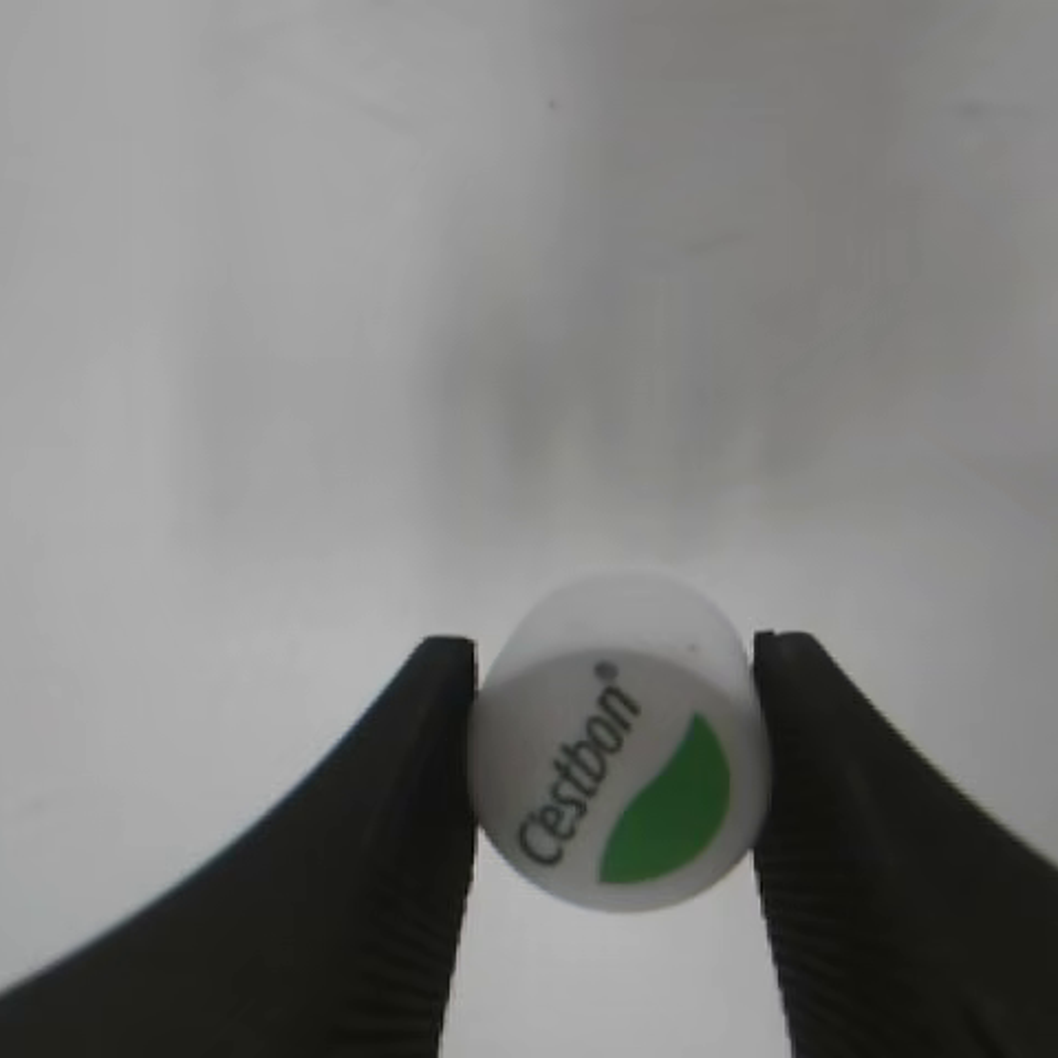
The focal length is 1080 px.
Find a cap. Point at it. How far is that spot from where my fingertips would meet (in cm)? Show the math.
Where the fingertips would meet: pixel (618, 715), depth: about 12.1 cm
Cap: pixel (620, 772), depth: about 10.0 cm
Ahead = object depth - fingertip depth = 10.0 - 12.1 = -2.1 cm
Right of the fingertips: about 0.0 cm
Down from the fingertips: about 0.1 cm
Straight-line distance = sqrt(ahead^2 + right^2 + down^2) = sqrt((-2.1)^2 + 0.0^2 + 0.1^2) = 2.1 cm
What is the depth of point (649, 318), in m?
0.143
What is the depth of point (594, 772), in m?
0.101
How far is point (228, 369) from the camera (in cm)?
14.5
